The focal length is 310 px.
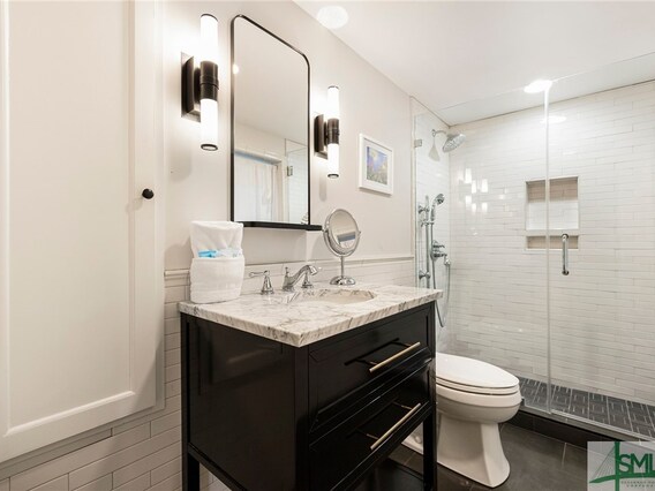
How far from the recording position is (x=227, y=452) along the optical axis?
908mm

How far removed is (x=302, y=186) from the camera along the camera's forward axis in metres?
1.54

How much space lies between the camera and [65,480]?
864mm

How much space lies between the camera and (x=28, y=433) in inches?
31.3

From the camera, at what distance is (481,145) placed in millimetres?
2775

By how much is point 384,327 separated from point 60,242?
0.94m

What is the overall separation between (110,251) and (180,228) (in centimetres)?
22

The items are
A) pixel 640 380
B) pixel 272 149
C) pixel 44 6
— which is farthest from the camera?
pixel 640 380

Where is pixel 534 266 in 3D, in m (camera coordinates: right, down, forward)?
(1.69, 0.17, 2.51)

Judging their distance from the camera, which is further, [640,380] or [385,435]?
[640,380]

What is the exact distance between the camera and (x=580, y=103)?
243 centimetres

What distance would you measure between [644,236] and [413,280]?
5.43 ft

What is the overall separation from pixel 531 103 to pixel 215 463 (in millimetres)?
3127

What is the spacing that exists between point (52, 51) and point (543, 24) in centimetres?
216

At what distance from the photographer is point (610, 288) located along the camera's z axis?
2297mm

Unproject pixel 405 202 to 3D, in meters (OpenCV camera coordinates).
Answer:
(0.60, -0.33, 2.40)

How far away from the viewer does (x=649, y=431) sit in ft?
5.91

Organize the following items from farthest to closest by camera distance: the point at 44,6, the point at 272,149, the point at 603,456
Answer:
the point at 603,456 → the point at 272,149 → the point at 44,6

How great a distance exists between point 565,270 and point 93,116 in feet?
9.84

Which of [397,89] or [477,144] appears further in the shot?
[477,144]

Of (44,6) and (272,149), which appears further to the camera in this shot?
(272,149)

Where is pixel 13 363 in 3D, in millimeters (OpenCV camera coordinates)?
(-756, 285, 783)

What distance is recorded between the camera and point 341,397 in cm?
84
